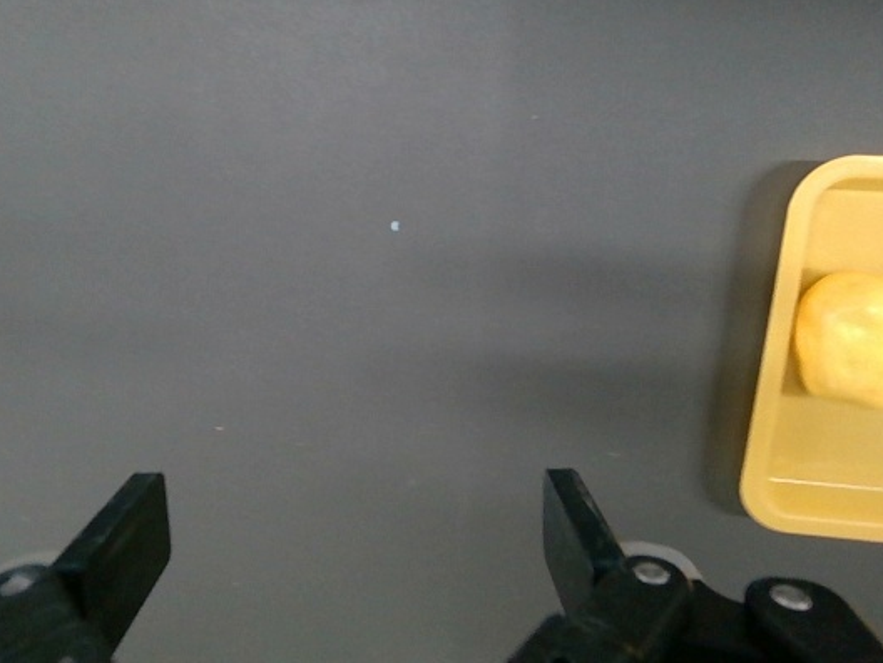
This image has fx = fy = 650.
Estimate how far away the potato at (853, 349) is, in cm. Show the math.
Real size: about 8.2 cm
Endpoints: (851, 401), (857, 271)
Apparent size = sqrt((857 - 851)^2 + (401 - 271)^2) = 130 px
Depth = focal length * real size / apparent size = 650 * 8.2 / 130 = 41.0 cm
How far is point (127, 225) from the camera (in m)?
0.491
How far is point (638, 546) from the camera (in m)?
0.500
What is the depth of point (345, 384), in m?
0.499
